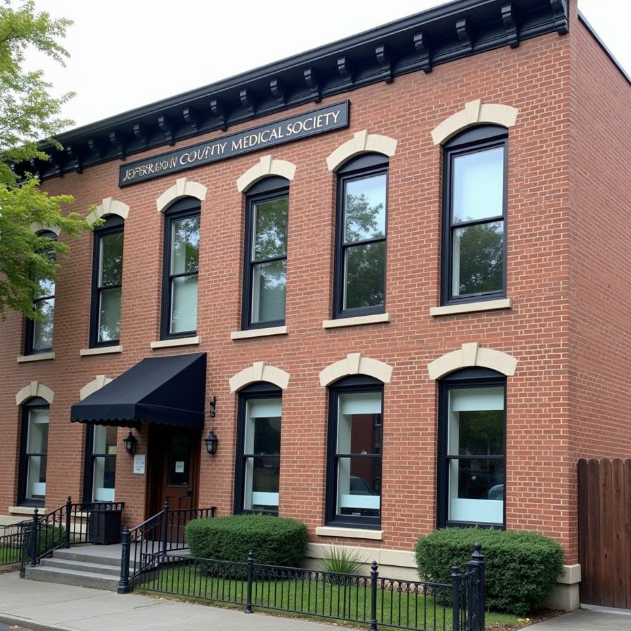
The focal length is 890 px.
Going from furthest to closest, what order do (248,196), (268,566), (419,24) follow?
1. (248,196)
2. (419,24)
3. (268,566)

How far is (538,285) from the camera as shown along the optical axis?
1247 centimetres

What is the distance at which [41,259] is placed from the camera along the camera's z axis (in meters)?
17.6

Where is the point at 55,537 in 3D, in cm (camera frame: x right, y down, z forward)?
(-480, 410, 1649)

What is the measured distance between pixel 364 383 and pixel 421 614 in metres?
4.14

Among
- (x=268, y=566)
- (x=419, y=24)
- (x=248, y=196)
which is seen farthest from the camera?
(x=248, y=196)

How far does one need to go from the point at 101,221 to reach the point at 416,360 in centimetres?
793

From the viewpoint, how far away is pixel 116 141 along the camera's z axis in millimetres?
18495

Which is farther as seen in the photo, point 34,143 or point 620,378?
point 34,143

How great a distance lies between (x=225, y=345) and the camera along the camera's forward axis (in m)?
16.2

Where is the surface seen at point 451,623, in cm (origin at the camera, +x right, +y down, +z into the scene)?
(160, 364, 1049)

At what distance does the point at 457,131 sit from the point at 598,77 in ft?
7.76

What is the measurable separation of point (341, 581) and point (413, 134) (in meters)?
7.01

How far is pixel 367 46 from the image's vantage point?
14520 mm

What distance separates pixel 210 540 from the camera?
45.5 feet

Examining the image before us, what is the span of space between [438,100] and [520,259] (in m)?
3.05

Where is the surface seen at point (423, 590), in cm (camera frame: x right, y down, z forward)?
(144, 368, 1190)

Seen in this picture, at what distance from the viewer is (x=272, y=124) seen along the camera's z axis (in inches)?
634

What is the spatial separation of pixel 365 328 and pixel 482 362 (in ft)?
7.35

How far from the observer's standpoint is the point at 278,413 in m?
15.5

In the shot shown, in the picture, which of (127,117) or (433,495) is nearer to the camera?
(433,495)

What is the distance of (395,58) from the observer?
573 inches
